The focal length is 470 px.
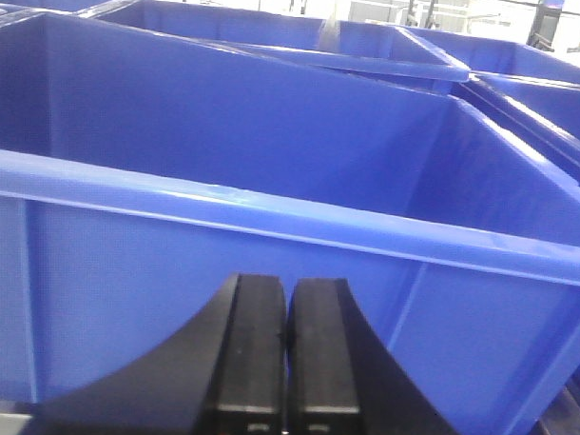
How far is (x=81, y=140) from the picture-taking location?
1.714 feet

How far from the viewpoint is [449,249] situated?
0.764 feet

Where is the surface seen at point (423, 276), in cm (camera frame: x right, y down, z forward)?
(6.8, 3.0, 24.4)

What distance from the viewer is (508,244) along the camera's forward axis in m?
0.23

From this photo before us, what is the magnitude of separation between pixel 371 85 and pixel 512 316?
310 mm

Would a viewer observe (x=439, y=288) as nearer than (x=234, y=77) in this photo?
Yes

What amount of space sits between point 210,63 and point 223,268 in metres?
0.33

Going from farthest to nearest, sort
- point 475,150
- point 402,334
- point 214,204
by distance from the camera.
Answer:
point 475,150
point 402,334
point 214,204

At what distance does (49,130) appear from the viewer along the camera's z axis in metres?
0.48

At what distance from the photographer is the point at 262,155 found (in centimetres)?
55.1

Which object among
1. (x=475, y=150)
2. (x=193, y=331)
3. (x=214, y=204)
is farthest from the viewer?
(x=475, y=150)

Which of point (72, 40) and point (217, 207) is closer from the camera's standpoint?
point (217, 207)

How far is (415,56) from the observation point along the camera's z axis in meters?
0.66

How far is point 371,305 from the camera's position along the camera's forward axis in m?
0.26

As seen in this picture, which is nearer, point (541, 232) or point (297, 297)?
point (297, 297)

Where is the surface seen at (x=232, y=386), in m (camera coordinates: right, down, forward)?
(-0.009, 0.028, 0.078)

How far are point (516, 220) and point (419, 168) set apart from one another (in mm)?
204

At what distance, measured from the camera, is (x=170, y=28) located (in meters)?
0.77

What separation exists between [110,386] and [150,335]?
21.7cm

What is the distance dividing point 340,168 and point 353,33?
39.5 centimetres

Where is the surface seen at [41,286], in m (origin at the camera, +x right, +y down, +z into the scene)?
(-0.130, 0.036, 0.245)

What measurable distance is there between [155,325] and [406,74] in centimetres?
38.1

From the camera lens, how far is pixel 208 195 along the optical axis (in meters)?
0.22
